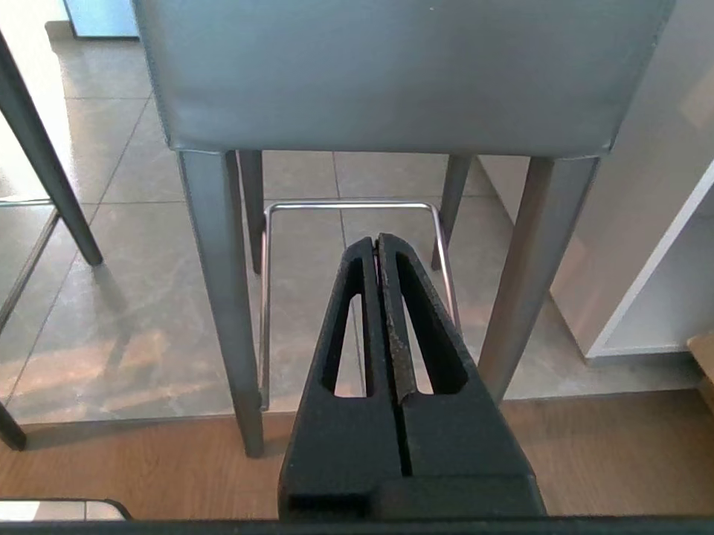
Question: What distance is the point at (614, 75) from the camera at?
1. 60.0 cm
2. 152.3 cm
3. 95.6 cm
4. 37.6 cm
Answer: 4

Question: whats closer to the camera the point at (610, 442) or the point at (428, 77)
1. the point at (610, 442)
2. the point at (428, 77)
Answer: 2

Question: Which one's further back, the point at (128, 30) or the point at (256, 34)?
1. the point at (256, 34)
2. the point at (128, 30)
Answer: 2

